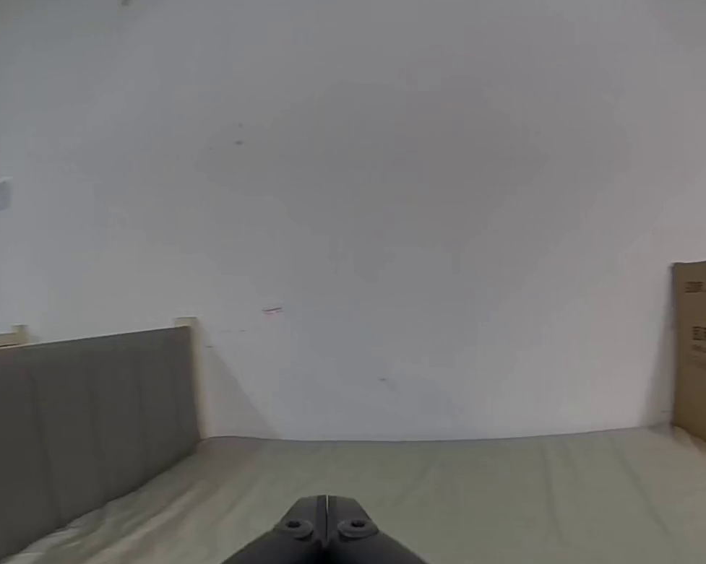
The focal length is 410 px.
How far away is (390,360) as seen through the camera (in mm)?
1168

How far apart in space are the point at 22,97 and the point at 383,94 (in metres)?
1.704

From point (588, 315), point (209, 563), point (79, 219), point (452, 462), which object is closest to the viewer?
point (209, 563)

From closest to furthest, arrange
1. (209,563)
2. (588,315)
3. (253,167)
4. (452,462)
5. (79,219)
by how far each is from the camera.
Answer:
(209,563), (452,462), (588,315), (253,167), (79,219)

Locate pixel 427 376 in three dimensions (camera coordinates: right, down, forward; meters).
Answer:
(0.217, 0.271, 1.151)

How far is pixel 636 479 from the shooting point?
68.6cm

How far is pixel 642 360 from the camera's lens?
3.490 feet

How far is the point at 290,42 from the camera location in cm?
125.4

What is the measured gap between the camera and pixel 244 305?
123.5 cm

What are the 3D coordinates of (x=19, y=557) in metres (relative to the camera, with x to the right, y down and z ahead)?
(-0.552, 0.445, 0.413)

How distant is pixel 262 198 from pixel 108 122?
766mm

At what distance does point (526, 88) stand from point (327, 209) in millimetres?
745

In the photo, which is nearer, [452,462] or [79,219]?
[452,462]

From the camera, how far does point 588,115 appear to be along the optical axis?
1.116m

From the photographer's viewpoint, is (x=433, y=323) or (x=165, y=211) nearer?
(x=433, y=323)

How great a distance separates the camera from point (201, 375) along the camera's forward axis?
124.2cm

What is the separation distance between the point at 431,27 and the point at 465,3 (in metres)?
0.168

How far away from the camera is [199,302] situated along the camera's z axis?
4.122ft

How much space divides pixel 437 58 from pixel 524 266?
2.329 ft

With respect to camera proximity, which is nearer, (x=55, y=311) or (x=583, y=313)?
(x=583, y=313)

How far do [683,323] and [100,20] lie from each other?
8.287 ft

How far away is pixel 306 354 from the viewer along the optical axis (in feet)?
3.945

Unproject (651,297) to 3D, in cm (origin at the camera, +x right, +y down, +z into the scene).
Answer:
(93.4, 2.6, 107.0)
